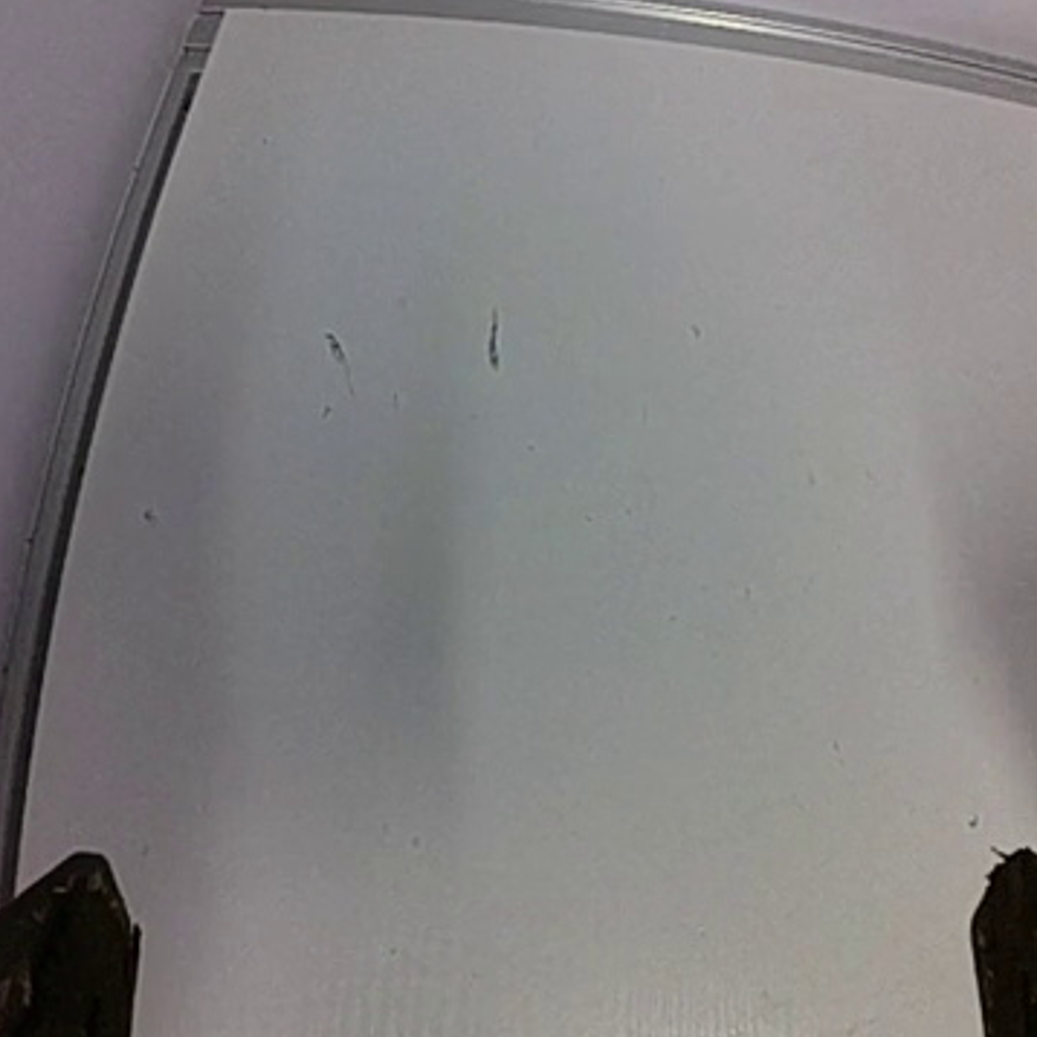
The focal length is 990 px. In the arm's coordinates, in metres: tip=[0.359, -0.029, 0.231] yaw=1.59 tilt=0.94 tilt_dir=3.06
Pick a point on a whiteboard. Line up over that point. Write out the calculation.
Whiteboard: pixel (656, 464)
Where the gripper would land: (471, 902)
Offset right in the picture ≈ 0.065 m
Offset up in the picture ≈ 0.162 m
Picture right, in the arm's axes = (cos(yaw), sin(yaw)) = (cos(1.59), sin(1.59)) = (-0.019, 1.000)
Picture up, in the arm's axes = (-sin(yaw), cos(yaw)) = (-1.000, -0.019)
Move = offset right * picture right + offset up * picture up = 0.065 * (-0.019, 1.000) + 0.162 * (-1.000, -0.019) = (-0.163, 0.062) m
Goal = tip + move = (0.359, -0.029) + (-0.163, 0.062) = (0.196, 0.033) m
Length of the move = sqrt((-0.163)^2 + 0.062^2) = 0.174 m
Lined up to begin with (within 0.02 m)? 0.174 >= 0.02, so no
